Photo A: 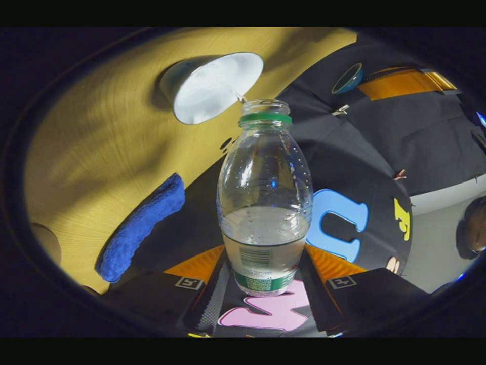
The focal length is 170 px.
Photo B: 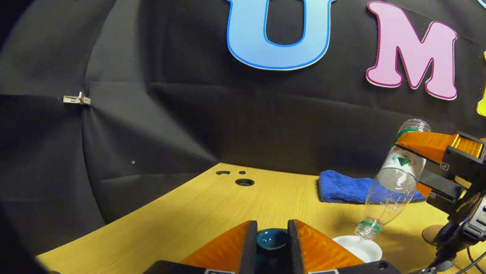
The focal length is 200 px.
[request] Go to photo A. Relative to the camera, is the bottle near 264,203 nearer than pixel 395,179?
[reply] yes
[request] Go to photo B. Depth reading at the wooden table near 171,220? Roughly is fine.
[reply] 310 mm
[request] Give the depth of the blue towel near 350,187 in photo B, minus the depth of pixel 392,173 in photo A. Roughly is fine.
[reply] -232 mm
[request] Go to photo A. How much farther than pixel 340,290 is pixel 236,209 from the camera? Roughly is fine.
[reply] 41 mm
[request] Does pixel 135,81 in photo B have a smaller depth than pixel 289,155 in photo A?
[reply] no
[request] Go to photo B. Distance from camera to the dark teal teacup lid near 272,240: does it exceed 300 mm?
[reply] no
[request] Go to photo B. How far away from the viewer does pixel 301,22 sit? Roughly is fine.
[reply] 410 mm
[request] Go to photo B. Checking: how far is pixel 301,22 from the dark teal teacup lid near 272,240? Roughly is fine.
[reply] 533 mm
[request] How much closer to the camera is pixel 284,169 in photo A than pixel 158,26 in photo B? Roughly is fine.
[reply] 418 mm
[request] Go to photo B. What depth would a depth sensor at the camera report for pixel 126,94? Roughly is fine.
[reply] 556 mm
